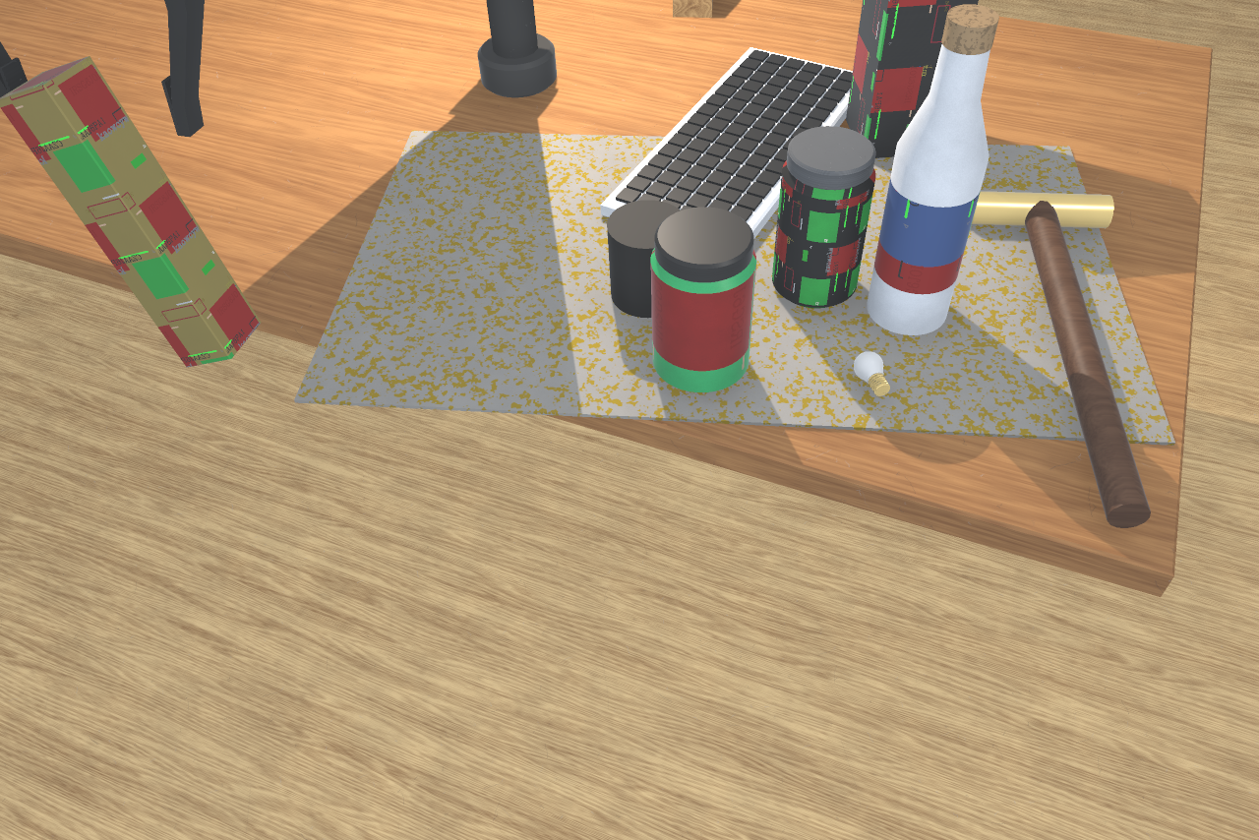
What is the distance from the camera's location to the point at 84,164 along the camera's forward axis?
574 millimetres

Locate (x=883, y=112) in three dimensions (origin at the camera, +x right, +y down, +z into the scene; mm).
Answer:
(220, -266, 874)

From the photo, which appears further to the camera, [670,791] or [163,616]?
[163,616]

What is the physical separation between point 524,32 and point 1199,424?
47.18 inches

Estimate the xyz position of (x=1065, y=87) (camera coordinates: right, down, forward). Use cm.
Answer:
(42.6, -32.5, 98.6)

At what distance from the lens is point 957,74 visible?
614 millimetres

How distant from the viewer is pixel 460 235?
85.1 cm

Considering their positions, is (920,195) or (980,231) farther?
(980,231)

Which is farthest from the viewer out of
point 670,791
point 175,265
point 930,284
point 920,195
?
point 670,791

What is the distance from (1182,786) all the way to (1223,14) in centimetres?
203.4

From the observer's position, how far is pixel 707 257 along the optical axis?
63.6 centimetres

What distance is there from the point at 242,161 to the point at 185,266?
14.20 inches

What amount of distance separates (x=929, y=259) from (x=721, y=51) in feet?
1.517

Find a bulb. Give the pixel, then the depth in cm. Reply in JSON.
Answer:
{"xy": [871, 372], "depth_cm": 70.4}

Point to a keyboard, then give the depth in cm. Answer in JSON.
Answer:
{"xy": [739, 138], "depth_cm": 91.3}

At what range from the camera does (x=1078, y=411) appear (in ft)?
2.226

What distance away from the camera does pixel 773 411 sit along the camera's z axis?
0.704 meters

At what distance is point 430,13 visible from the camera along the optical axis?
1.134 meters

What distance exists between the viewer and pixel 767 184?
86.0 cm
